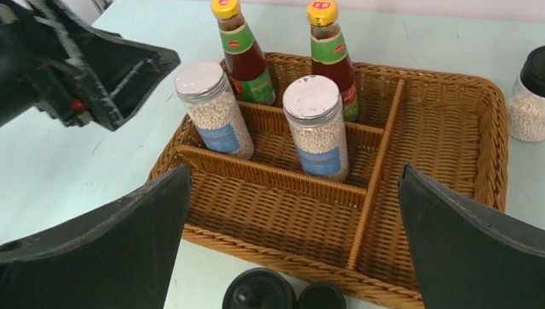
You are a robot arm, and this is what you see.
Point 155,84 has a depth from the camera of 12 in.
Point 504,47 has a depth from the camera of 21 in.
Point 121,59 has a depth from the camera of 11 in.
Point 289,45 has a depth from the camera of 26 in.
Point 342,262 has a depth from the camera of 16 in.
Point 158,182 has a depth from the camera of 5 in.
